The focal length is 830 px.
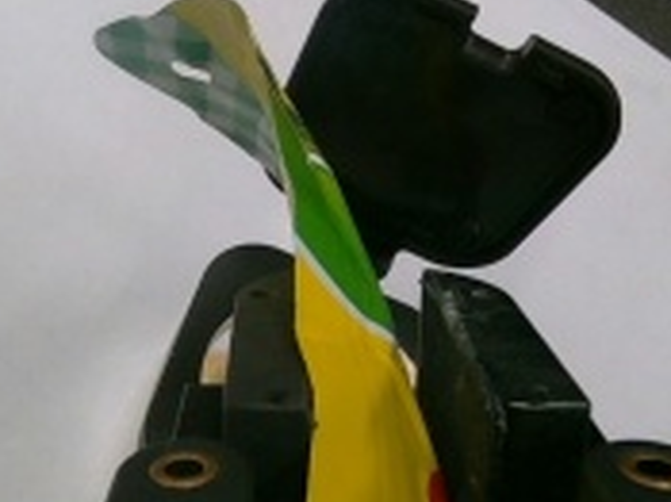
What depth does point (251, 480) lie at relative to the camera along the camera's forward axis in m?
0.072

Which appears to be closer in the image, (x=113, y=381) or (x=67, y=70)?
(x=113, y=381)

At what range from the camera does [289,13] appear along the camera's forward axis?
0.380m

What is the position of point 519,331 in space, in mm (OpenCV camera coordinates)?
(20, 9, 94)

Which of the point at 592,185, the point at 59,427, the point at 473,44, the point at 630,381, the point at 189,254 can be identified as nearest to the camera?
the point at 473,44

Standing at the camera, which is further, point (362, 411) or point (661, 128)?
point (661, 128)

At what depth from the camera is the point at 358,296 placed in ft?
0.348

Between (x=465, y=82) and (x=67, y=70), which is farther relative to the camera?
(x=67, y=70)

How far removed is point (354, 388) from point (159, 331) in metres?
0.212

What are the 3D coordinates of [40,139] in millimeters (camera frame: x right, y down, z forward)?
(-112, -42, 312)

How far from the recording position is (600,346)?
0.356m

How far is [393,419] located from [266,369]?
1.5 cm

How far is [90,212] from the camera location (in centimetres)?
30.6

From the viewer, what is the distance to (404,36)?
185 millimetres

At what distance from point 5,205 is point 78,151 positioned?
3.6 cm

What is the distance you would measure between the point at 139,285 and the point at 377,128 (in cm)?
13.1

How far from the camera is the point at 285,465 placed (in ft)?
0.265

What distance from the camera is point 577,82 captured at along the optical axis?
18.6 centimetres

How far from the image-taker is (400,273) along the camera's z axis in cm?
34.4

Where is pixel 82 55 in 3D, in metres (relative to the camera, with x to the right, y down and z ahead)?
(-0.102, -0.078, 0.334)

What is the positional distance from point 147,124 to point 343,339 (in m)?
0.251

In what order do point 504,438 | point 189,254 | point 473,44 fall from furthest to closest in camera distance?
point 189,254
point 473,44
point 504,438

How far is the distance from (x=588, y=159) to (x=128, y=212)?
177 millimetres
